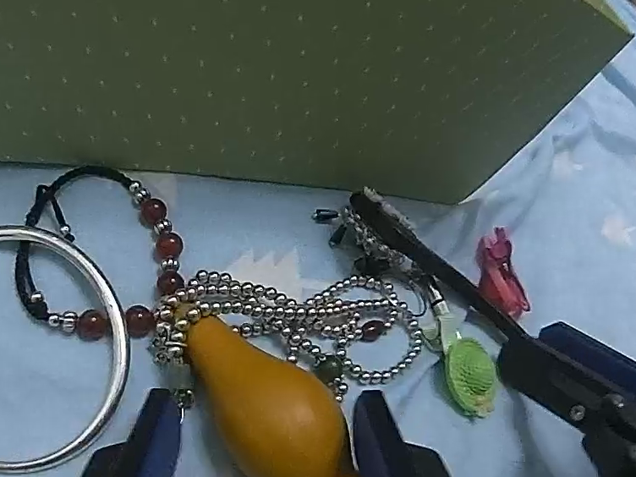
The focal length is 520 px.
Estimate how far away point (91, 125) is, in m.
0.141
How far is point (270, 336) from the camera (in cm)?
15.0
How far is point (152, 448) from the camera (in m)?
0.096
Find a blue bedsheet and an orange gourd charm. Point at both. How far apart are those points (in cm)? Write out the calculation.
Blue bedsheet: pixel (633, 243), depth: about 26.5 cm
Orange gourd charm: pixel (276, 414), depth: about 11.4 cm
Offset in the image plane: about 22.9 cm
Depth offset = 26.5 - 11.4 = 15.1 cm
Total distance = sqrt(offset in the image plane^2 + depth offset^2) = sqrt(22.9^2 + 15.1^2) = 27.4 cm
